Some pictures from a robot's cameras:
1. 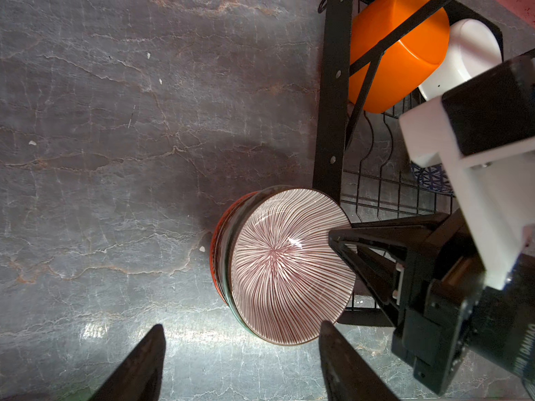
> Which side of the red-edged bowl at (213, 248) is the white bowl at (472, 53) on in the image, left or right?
Right
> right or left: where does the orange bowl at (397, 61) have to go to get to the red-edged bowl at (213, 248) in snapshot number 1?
Left
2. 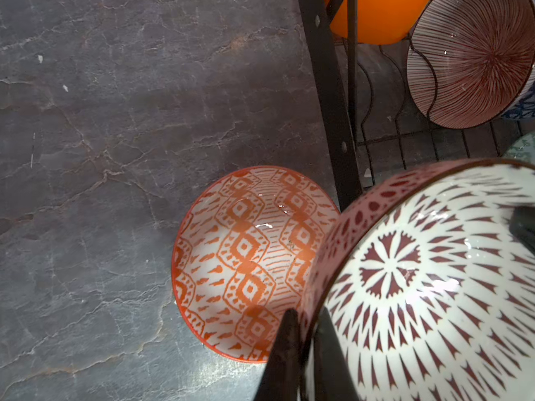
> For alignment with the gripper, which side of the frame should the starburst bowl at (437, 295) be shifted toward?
Left
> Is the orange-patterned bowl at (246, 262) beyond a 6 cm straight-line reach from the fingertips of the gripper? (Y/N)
Y
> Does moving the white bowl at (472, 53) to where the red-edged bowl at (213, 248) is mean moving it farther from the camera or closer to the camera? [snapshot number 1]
Closer
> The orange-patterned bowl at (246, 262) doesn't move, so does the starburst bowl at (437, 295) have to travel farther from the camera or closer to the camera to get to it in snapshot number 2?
Farther
